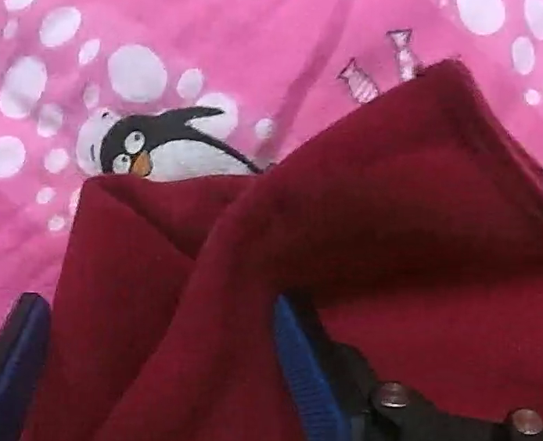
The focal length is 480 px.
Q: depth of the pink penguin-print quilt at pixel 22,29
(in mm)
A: Its depth is about 130 millimetres.
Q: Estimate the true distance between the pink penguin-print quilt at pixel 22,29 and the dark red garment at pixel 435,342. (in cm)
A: 15.1 centimetres
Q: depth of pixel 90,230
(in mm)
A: Maybe 110 millimetres.
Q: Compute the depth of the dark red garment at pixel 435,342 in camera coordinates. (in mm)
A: It's roughly 110 millimetres from the lens.
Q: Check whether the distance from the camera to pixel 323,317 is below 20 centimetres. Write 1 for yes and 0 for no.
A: 1
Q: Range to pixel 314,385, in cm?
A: Roughly 9.0 centimetres from the viewpoint.
